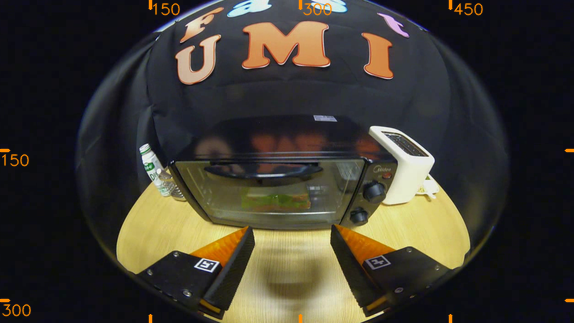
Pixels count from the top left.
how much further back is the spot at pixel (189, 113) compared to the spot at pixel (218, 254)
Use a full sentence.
The difference in camera distance, the spot at pixel (189, 113) minus the spot at pixel (218, 254), is 20.7 in.
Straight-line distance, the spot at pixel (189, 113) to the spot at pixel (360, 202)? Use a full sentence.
The spot at pixel (189, 113) and the spot at pixel (360, 202) are 32.1 in apart.
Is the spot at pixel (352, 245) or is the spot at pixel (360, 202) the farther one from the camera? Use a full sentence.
Checking the spot at pixel (352, 245) against the spot at pixel (360, 202), the farther from the camera turns out to be the spot at pixel (360, 202).
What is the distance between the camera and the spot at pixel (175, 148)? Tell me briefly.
The spot at pixel (175, 148) sits 29.1 in from the camera.
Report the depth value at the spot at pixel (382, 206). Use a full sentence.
The spot at pixel (382, 206) appears at a camera distance of 11.8 in.
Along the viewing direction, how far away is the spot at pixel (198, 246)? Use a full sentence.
In this image, the depth of the spot at pixel (198, 246) is roughly 8.6 in.
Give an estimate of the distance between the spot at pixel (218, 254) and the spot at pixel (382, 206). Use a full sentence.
As the crow flies, the spot at pixel (218, 254) to the spot at pixel (382, 206) is 14.4 in.
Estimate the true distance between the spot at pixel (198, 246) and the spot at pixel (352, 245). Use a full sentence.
In the real scene, the spot at pixel (198, 246) and the spot at pixel (352, 245) are separated by 11.5 in, point to point.
